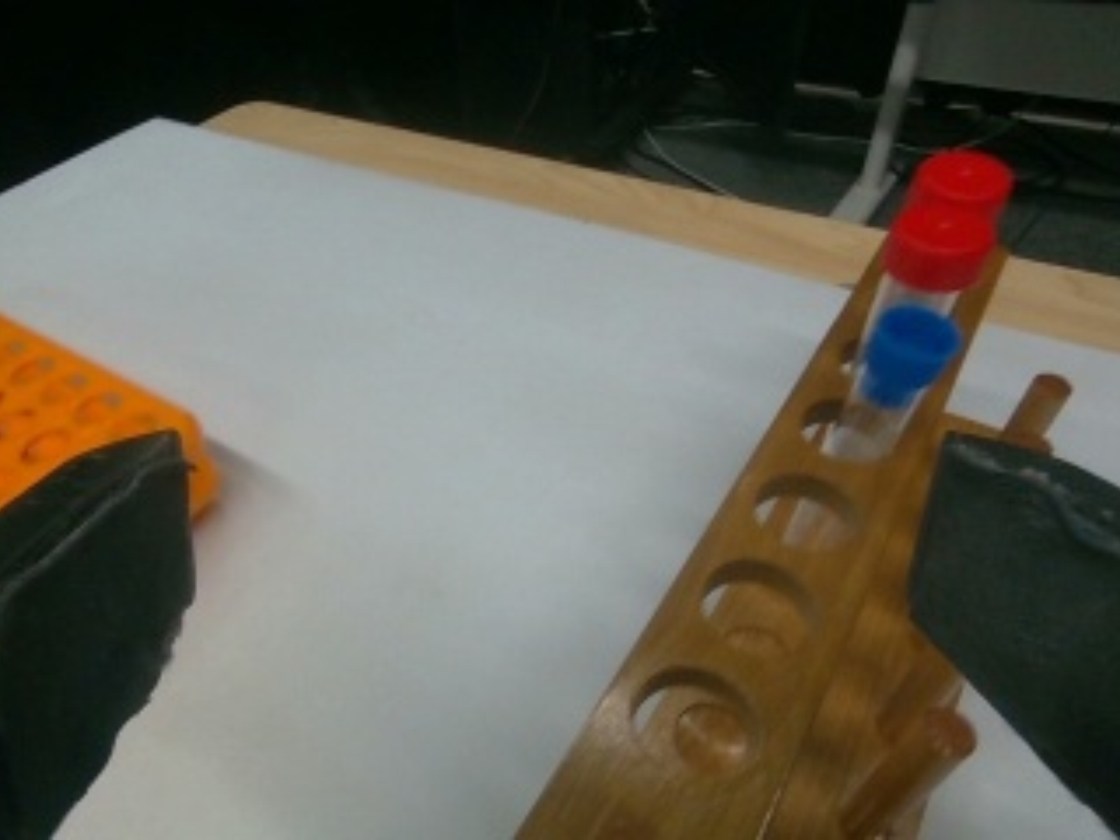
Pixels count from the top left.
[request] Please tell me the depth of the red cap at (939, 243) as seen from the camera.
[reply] 167 mm
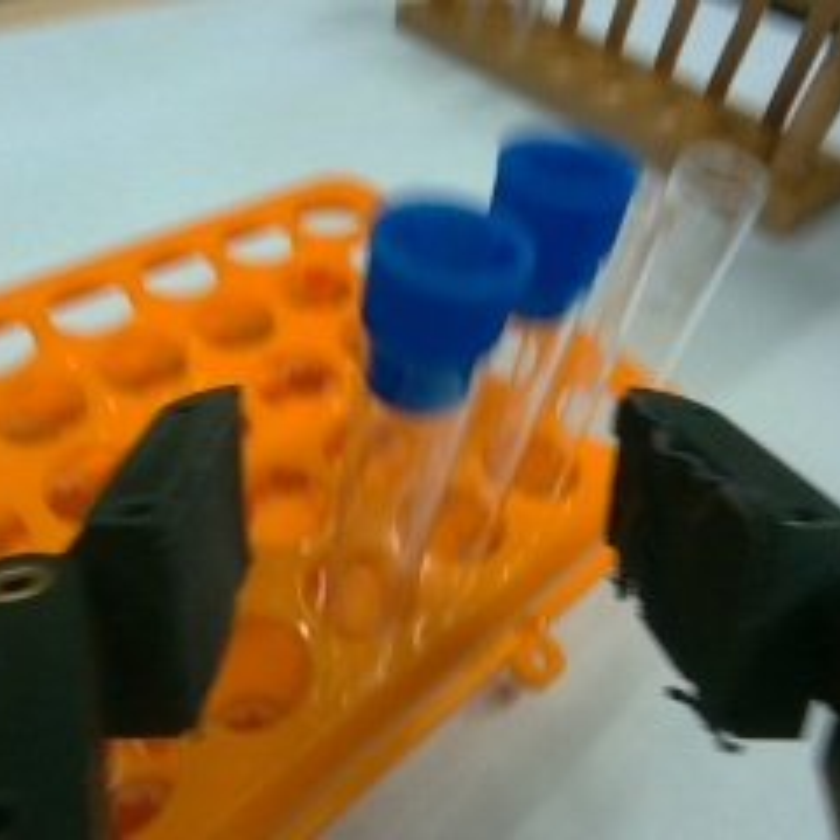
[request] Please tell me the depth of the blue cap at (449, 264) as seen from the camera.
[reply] 76 mm
